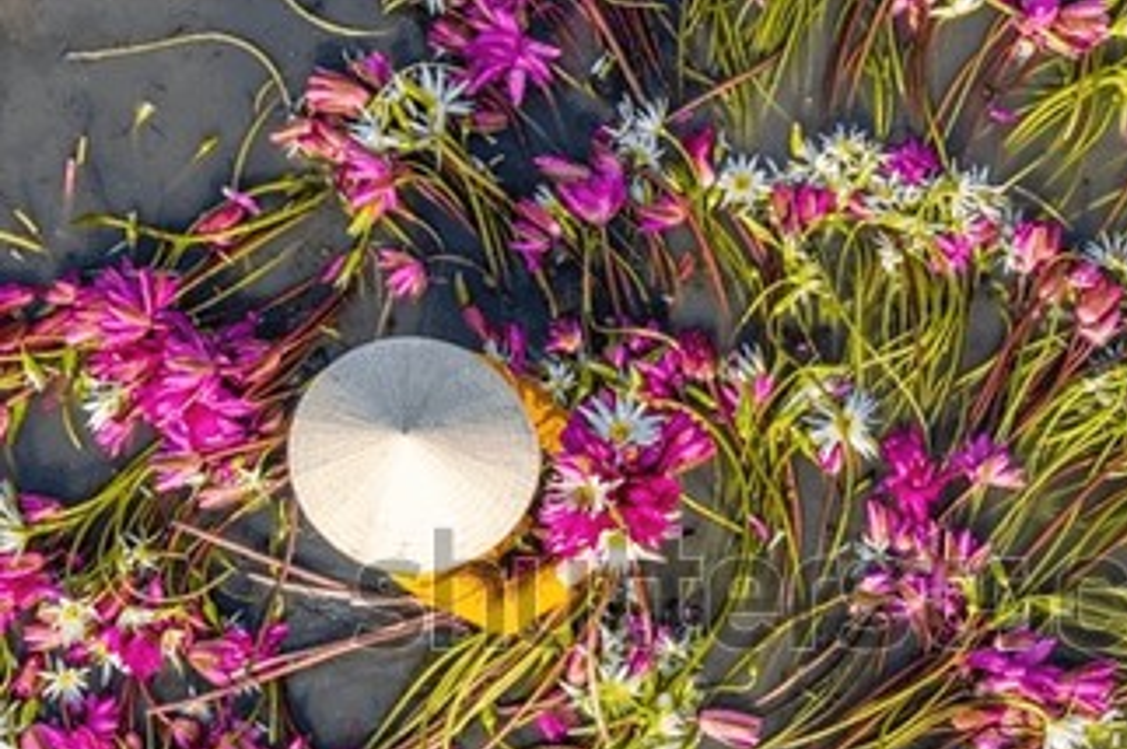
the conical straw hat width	42 cm.
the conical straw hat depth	359 cm.
